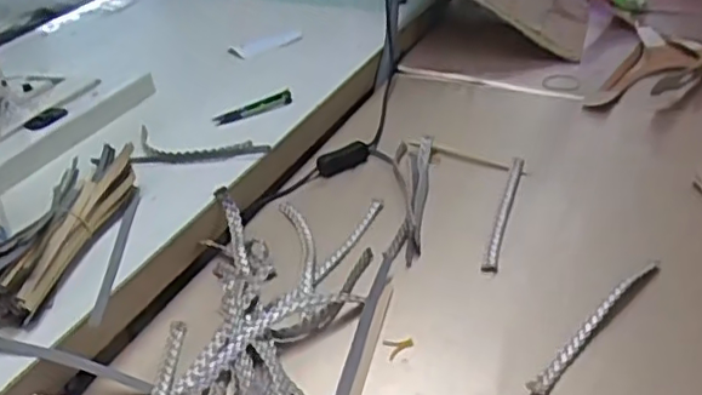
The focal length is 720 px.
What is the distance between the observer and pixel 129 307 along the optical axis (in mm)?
585

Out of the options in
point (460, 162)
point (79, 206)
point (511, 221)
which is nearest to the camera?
point (79, 206)

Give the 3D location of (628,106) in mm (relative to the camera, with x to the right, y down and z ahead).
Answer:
(321, -105, 858)

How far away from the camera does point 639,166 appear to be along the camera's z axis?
74.6 cm

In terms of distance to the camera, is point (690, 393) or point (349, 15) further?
point (349, 15)

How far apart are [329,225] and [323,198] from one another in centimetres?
3.3

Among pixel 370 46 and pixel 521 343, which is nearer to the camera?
pixel 521 343

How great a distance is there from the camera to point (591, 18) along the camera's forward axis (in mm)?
1110

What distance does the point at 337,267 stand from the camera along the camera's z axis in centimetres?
63.6

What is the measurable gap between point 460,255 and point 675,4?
0.671 metres

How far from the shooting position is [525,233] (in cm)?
67.5

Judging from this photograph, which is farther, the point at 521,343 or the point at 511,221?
the point at 511,221

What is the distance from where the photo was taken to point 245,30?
1.070 meters

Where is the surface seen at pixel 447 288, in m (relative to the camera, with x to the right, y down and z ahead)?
(0.083, 0.079, 0.619)

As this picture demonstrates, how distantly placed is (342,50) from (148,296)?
523mm

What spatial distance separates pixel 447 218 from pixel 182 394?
0.324 meters

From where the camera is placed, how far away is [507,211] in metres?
0.705

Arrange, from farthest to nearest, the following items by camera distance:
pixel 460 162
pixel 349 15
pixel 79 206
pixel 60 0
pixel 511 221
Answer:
pixel 60 0 > pixel 349 15 > pixel 460 162 > pixel 511 221 > pixel 79 206

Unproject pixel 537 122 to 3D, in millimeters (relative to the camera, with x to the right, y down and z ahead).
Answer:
(234, -93, 922)

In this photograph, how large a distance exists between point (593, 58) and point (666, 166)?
30.8cm

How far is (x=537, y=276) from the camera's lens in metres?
0.633

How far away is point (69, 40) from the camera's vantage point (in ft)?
3.565

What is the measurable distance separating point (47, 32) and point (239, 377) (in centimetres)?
75.9
